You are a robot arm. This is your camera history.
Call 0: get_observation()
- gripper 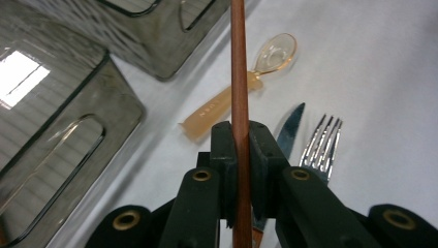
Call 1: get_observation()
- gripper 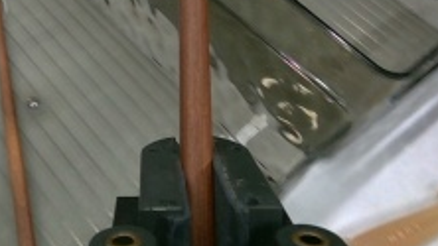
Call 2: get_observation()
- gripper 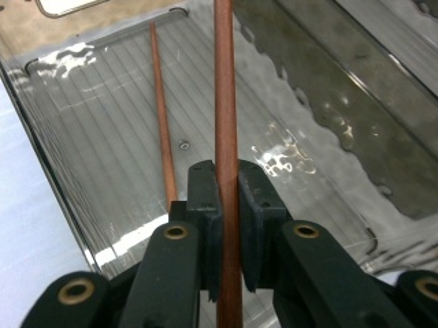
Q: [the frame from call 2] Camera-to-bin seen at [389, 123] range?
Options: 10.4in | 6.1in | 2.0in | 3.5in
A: 6.1in
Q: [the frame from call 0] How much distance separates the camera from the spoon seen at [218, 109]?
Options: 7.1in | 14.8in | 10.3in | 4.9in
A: 7.1in
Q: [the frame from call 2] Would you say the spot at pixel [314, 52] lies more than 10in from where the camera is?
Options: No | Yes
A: No
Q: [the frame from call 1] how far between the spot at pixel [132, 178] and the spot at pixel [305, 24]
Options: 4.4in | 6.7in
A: 4.4in
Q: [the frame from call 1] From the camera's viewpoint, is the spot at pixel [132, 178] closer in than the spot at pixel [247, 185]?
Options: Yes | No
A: No
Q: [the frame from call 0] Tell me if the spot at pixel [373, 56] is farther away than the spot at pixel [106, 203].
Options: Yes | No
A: Yes
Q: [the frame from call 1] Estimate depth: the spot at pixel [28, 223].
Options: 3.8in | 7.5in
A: 7.5in
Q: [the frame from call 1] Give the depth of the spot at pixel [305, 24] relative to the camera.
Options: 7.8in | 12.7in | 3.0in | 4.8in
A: 7.8in
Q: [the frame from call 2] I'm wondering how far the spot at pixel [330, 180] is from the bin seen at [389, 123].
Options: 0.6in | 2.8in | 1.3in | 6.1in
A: 2.8in
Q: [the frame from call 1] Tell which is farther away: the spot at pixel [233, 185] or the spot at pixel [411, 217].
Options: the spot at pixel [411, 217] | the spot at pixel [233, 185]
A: the spot at pixel [411, 217]
